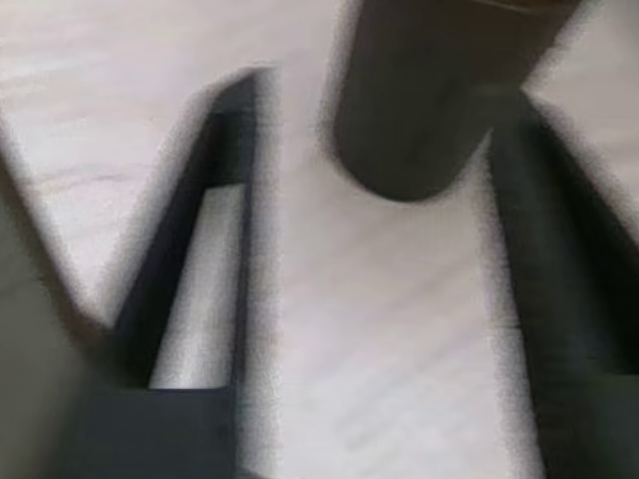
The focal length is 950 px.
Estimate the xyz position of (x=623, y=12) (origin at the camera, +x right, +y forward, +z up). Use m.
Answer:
(0.153, 0.472, 0.114)

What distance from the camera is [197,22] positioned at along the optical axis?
415 millimetres

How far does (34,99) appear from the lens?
1.234 ft

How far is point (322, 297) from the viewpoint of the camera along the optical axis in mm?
353

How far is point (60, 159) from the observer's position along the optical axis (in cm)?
36.3

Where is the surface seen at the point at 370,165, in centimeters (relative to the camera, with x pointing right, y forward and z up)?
(2.0, 36.8, 2.9)

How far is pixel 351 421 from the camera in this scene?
33.0cm

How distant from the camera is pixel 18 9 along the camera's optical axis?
40.0cm

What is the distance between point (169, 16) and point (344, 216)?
0.405 feet

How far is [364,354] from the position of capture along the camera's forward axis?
0.345 m

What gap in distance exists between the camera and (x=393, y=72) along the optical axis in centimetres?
32.3

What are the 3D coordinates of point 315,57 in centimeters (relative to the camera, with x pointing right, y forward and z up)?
(-0.1, 41.6, 8.1)

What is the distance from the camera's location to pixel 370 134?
0.355m
